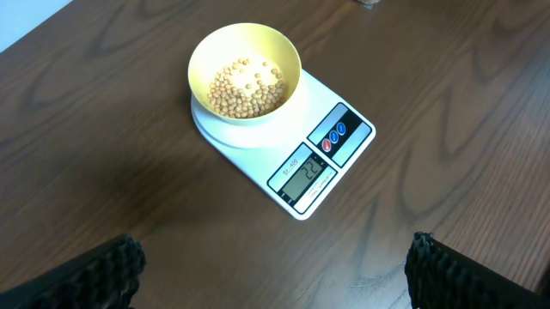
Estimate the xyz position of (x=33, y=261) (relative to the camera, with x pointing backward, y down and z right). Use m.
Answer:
(-0.306, 0.119, -0.270)

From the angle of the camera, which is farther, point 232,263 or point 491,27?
point 491,27

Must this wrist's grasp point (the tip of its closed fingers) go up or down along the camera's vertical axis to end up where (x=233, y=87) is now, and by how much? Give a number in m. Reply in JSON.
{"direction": "up", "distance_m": 0.111}

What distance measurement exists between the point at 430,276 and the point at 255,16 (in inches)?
16.81

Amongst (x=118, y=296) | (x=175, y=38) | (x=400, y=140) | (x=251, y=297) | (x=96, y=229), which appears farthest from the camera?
(x=175, y=38)

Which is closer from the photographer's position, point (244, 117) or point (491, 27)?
point (244, 117)

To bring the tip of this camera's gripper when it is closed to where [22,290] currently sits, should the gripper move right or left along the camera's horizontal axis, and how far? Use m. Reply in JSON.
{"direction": "left", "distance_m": 0.050}

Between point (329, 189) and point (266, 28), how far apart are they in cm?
19.4

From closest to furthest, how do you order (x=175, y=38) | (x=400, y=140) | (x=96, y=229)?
1. (x=96, y=229)
2. (x=400, y=140)
3. (x=175, y=38)

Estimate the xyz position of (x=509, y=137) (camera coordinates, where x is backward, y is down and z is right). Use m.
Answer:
(-0.365, -0.022, 0.307)

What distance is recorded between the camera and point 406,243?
12.55 inches

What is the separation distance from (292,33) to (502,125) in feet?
1.04

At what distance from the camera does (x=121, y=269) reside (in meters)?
0.08

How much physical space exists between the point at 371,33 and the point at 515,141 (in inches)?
9.55

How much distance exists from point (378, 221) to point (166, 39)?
1.257 feet

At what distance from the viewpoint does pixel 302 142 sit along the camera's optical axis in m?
0.33

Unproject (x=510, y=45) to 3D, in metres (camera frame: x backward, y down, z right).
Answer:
(-0.413, -0.164, 0.349)

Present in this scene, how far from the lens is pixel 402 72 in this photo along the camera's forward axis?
1.294 ft

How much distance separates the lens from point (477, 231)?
12.79 inches

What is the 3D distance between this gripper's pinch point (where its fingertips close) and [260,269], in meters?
0.23

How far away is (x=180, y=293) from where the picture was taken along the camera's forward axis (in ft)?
0.98

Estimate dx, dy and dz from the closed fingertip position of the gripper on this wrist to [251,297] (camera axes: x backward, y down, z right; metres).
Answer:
(-0.203, 0.120, -0.027)

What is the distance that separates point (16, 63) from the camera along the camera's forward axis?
1.277ft

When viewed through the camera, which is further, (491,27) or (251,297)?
(491,27)

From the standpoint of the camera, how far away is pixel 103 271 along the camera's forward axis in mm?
74

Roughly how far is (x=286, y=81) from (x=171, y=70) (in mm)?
174

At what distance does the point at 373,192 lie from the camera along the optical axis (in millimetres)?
337
